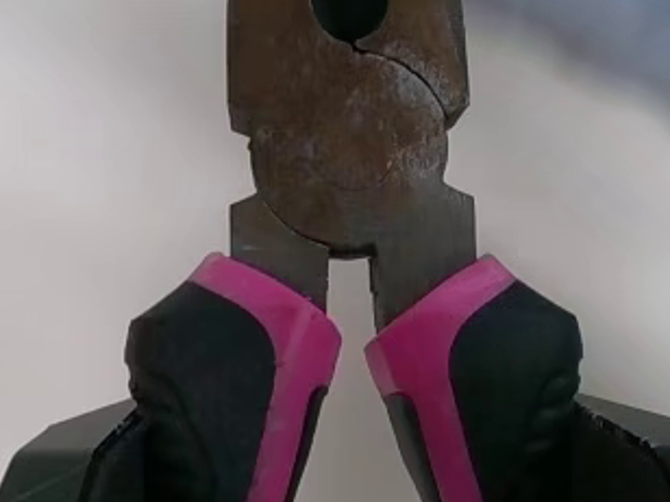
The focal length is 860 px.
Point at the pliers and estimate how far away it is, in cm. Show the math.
Location: (344, 44)
Edge pixels: (129, 360), (579, 360)
Size in the image = 579 − 129 = 450 px
Physical size ≈ 4.8 cm
Distance from the camera = focal length × physical size ÷ size in the image = 860 × 4.8 ÷ 450 = 9.2 cm
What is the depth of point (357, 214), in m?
0.095
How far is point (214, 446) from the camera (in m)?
0.087
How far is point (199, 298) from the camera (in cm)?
9.0
